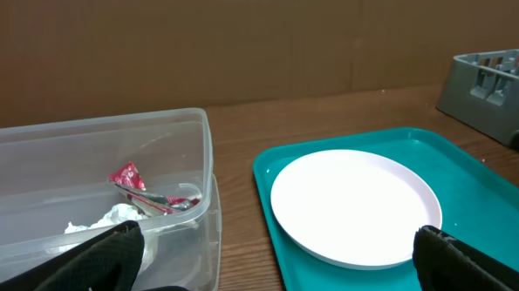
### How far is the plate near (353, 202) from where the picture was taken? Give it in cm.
About 33.9 cm from the camera.

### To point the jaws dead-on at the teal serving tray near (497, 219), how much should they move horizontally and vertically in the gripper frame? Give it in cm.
To center the teal serving tray near (497, 219) on the tool axis, the gripper moves 24.7 cm to the right and 15.1 cm down.

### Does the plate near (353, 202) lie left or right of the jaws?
Confirmed: right.

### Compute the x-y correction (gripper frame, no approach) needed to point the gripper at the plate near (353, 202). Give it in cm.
In the gripper's own frame, pointing the fingers straight at the plate near (353, 202) calls for a shift of 8.9 cm to the right and 14.7 cm down.

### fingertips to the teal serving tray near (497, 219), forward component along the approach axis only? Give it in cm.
17.4 cm from the fingertips.

